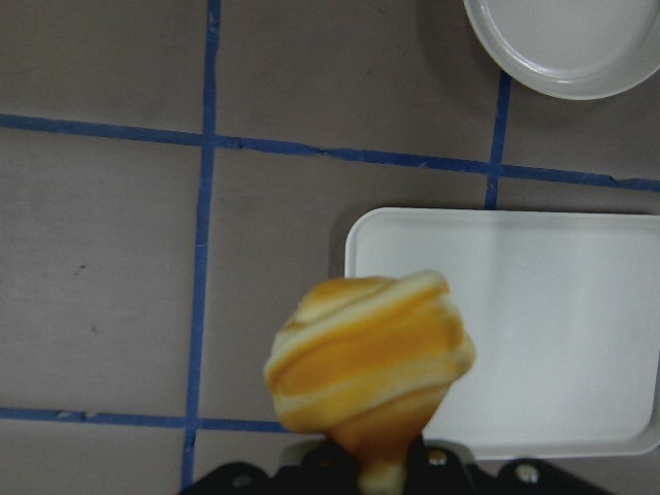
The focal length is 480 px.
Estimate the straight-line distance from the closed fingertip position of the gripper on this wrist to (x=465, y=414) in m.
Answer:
0.302

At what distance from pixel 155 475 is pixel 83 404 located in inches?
3.44

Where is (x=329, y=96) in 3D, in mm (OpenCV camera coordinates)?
(-2, -121, 385)

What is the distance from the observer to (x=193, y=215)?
1.274ft

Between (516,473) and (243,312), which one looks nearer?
(516,473)

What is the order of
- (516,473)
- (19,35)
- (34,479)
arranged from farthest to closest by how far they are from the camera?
(34,479)
(19,35)
(516,473)

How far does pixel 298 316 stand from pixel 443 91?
12.45 inches

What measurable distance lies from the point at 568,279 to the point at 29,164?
45.6 centimetres

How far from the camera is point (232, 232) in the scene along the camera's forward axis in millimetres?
393

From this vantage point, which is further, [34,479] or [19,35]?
[34,479]

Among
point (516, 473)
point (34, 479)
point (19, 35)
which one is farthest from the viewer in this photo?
point (34, 479)

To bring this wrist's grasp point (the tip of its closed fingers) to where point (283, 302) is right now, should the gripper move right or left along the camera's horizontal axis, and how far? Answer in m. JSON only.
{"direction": "left", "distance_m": 0.053}

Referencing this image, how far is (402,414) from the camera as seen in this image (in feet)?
0.364

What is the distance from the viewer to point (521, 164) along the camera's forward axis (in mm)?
405

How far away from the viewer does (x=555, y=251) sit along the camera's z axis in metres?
0.415

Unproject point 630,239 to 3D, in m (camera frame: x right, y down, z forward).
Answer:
(0.262, -0.007, 0.420)

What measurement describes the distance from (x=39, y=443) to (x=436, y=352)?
16.63 inches

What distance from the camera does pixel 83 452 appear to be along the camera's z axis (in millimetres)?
406

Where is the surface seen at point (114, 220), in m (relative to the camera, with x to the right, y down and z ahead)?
(-0.174, -0.022, 0.384)

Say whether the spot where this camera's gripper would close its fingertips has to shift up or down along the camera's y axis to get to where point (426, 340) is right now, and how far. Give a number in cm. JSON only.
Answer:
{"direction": "up", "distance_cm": 3.6}

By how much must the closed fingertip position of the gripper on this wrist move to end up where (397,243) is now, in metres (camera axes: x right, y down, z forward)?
(0.043, -0.061, 0.243)

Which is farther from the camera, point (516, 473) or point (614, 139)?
point (614, 139)

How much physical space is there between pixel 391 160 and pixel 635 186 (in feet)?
0.713

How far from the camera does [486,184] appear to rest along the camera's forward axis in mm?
405

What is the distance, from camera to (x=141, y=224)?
386mm

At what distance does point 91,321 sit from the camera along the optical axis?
0.393 metres

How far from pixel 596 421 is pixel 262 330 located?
0.317 metres
